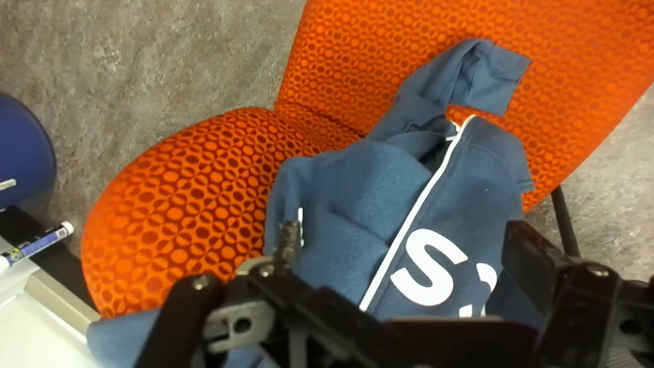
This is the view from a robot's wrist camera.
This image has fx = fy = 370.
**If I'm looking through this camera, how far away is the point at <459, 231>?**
Approx. 12.9 inches

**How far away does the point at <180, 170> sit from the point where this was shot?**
Approx. 14.0 inches

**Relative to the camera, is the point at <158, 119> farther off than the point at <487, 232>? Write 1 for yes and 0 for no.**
1

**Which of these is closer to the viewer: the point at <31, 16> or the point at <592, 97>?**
The point at <592, 97>

